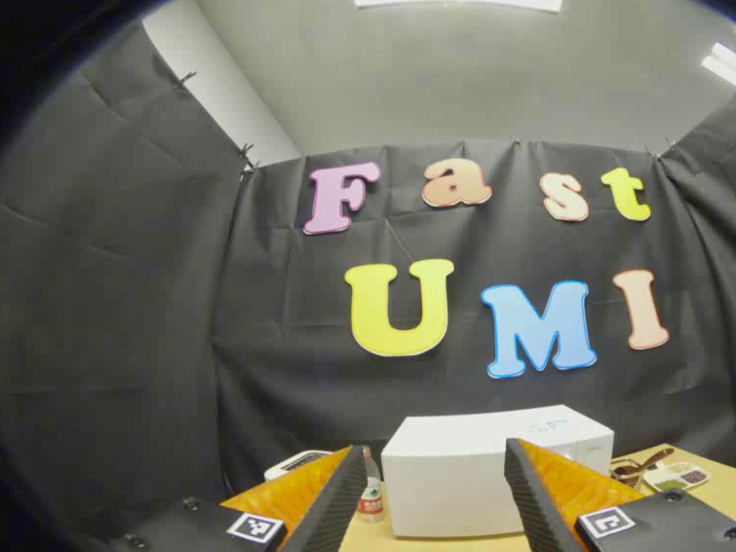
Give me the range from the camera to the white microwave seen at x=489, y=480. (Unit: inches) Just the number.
16.0

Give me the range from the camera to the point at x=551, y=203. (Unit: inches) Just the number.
39.3

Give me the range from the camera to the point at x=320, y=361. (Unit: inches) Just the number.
37.4

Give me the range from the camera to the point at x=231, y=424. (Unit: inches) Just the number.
36.4

